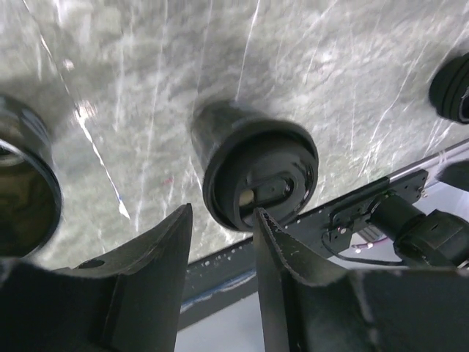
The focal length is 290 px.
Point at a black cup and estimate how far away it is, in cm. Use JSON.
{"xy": [258, 159], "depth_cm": 17.6}
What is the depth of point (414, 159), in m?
0.462
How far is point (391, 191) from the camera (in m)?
0.457
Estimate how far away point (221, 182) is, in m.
0.181
